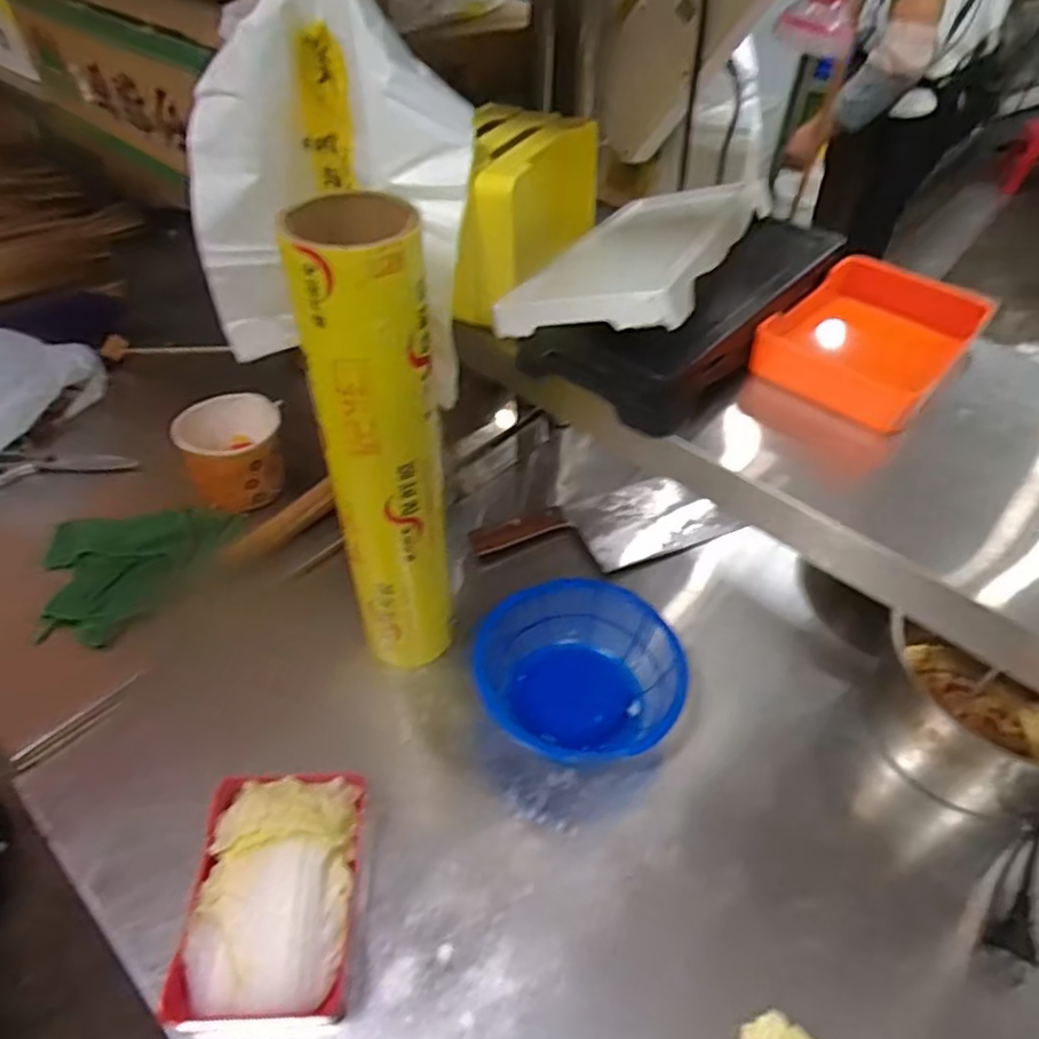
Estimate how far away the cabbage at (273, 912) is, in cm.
51.9
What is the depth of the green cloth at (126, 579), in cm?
71.8
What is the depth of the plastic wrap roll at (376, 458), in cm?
54.9
